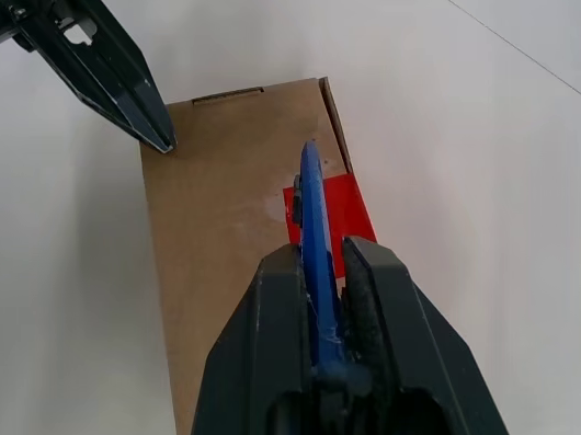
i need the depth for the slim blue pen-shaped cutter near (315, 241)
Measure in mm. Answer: About 87 millimetres.
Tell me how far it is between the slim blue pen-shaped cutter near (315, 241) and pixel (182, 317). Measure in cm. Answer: About 9.2 centimetres.
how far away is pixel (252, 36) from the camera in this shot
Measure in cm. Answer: About 29.3 centimetres.
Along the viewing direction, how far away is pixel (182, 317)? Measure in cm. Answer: About 16.1 centimetres.
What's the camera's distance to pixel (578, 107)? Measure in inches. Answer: About 10.6 inches.
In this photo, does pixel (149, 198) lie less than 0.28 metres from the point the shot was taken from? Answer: Yes.
